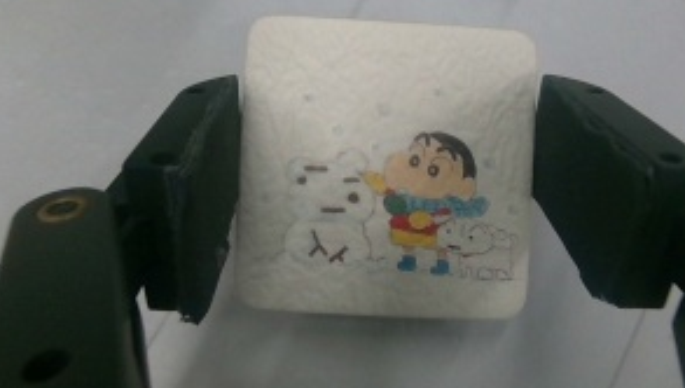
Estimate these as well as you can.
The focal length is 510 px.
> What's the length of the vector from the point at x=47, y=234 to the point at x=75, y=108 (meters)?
0.066 m
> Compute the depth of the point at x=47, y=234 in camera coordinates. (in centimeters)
6.3 cm
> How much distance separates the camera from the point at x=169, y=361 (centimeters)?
11.3 cm
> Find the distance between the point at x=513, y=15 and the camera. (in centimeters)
12.2 cm
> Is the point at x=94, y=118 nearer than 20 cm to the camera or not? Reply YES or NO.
YES
